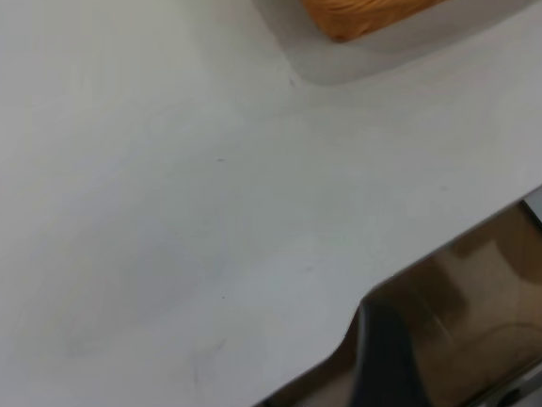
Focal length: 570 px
1. Would you say the surface at [46, 111] sits under 20 cm away from the camera?
No
2. The surface at [290, 224] and the surface at [421, 31]: distance? Reply in plain English.
Straight line: 21.2 cm.
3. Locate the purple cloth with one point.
No purple cloth in view, so I can't say.
4. In three-dimensional space, how far apart are the surface at [324, 64] and the table at [160, 210]? Reply in plain English.
Close to 18.6 cm.
